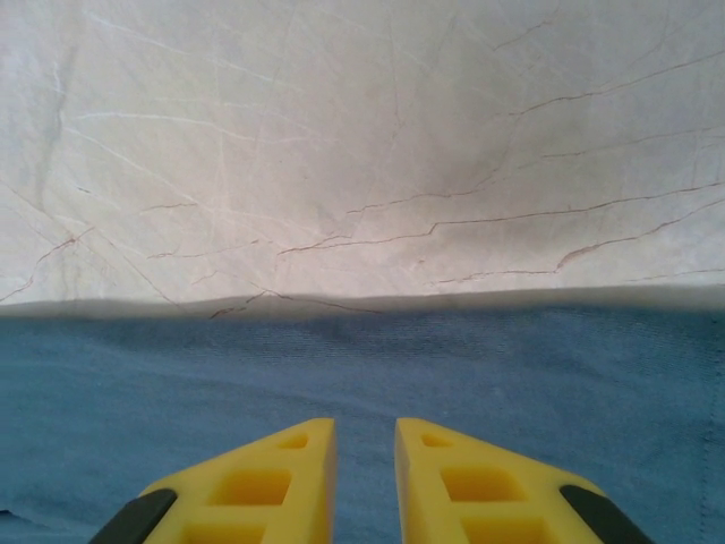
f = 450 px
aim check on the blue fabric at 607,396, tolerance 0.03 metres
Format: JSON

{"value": false}

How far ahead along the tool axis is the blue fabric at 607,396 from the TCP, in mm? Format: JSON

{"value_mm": 30}

